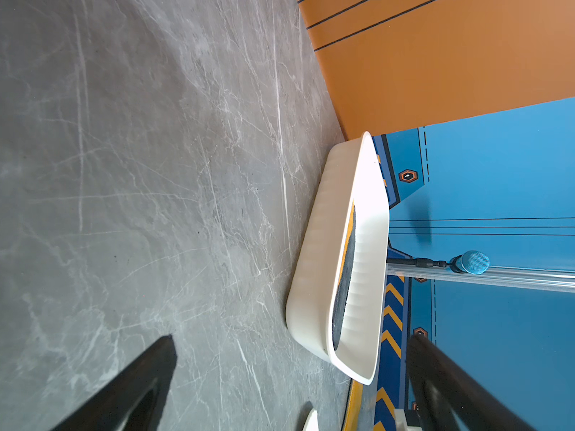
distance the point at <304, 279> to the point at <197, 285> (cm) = 14.0
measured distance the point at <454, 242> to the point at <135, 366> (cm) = 87.7
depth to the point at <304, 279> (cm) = 30.5
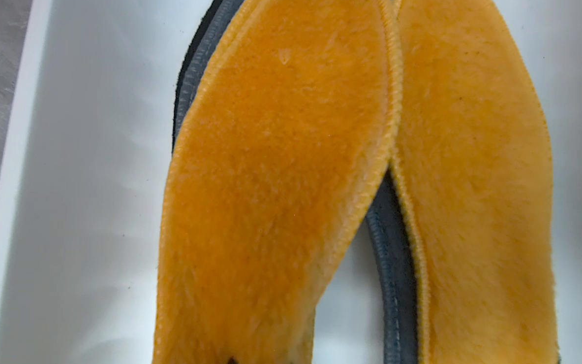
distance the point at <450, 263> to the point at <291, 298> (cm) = 8.4
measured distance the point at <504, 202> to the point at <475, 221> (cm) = 1.6
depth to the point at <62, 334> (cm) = 11.3
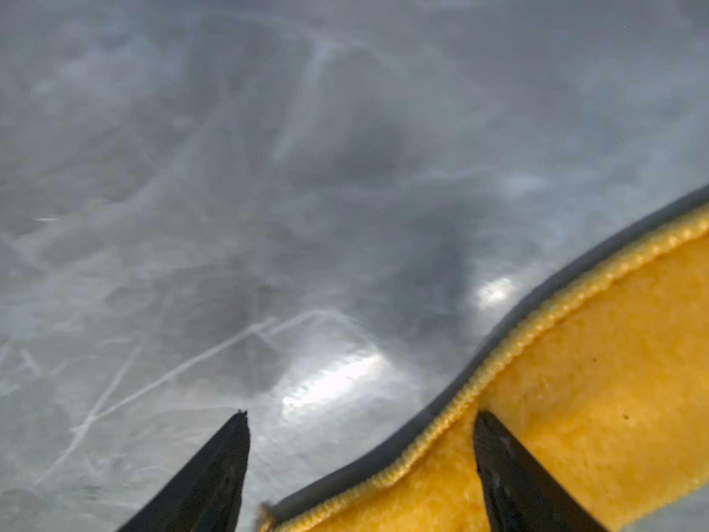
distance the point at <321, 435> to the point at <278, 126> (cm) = 10.3
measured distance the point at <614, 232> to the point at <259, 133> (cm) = 10.2
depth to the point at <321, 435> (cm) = 11.7
